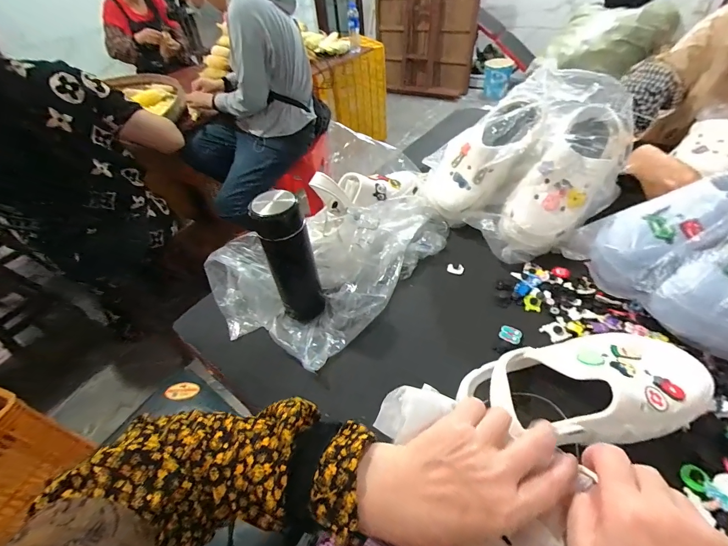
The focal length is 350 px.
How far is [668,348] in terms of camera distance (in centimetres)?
37.1

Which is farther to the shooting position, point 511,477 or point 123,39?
point 123,39

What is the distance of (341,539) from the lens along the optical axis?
0.225 m

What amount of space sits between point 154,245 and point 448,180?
106.7 centimetres

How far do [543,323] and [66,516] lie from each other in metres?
0.527

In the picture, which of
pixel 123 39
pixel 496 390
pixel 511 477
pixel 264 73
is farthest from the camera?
pixel 123 39

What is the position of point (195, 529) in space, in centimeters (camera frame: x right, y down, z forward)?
(-12.4, 18.9, 25.5)

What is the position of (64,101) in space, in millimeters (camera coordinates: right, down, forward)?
(-649, -372, 749)

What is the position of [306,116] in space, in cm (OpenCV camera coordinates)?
(-23.5, -64.0, 141.3)

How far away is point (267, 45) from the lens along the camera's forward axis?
1.197 metres

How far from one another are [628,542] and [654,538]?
0.045 ft

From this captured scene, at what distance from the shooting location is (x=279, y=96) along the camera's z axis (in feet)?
4.435

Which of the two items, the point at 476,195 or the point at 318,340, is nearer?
the point at 318,340

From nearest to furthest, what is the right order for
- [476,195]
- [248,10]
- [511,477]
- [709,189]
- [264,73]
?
[511,477], [709,189], [476,195], [248,10], [264,73]

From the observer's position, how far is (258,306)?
522 millimetres

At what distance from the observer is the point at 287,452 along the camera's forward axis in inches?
9.80

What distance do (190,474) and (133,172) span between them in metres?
1.009

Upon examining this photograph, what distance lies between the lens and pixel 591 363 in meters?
0.354

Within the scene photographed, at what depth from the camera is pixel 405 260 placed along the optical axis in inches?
22.86

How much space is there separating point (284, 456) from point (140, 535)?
0.103 metres

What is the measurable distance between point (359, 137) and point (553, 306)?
45.6 centimetres

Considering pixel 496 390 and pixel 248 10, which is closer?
pixel 496 390

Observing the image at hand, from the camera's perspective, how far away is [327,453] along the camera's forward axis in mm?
255
